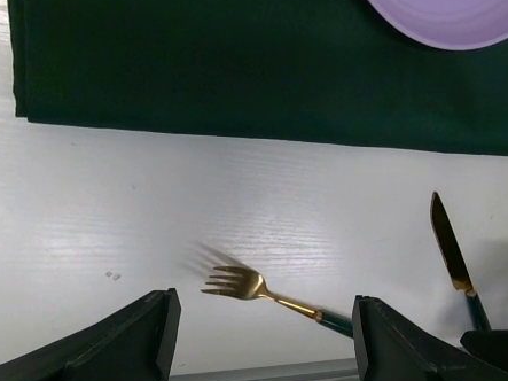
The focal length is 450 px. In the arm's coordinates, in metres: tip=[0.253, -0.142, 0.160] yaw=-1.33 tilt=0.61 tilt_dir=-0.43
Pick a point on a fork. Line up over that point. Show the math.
Fork: at (239, 282)
Going straight down, the gripper lands at: (175, 189)
Error right in the image: about 0.039 m
Error up in the image: about -0.073 m
Image right, in the arm's axes = (cos(yaw), sin(yaw)) = (cos(-1.33), sin(-1.33)) = (0.238, -0.971)
Image up, in the arm's axes = (-sin(yaw), cos(yaw)) = (0.971, 0.238)
Move = error right * image right + error up * image up = 0.039 * (0.238, -0.971) + (-0.073) * (0.971, 0.238) = (-0.062, -0.055) m
New position = tip + move = (0.253, -0.142) + (-0.062, -0.055) = (0.191, -0.197) m
Distance to move = sqrt((-0.062)^2 + (-0.055)^2) = 0.083 m
Lined up already (within 0.02 m)? 0.083 >= 0.02, so no
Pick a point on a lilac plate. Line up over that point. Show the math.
Lilac plate: at (445, 10)
Going straight down, the gripper lands at: (175, 189)
Error right in the image: about 0.171 m
Error up in the image: about 0.101 m
Image right, in the arm's axes = (cos(yaw), sin(yaw)) = (cos(-1.33), sin(-1.33)) = (0.238, -0.971)
Image up, in the arm's axes = (-sin(yaw), cos(yaw)) = (0.971, 0.238)
Move = error right * image right + error up * image up = 0.171 * (0.238, -0.971) + 0.101 * (0.971, 0.238) = (0.139, -0.142) m
New position = tip + move = (0.253, -0.142) + (0.139, -0.142) = (0.392, -0.284) m
Distance to move = sqrt(0.139^2 + (-0.142)^2) = 0.199 m
Lined up already (within 0.02 m)? 0.199 >= 0.02, so no
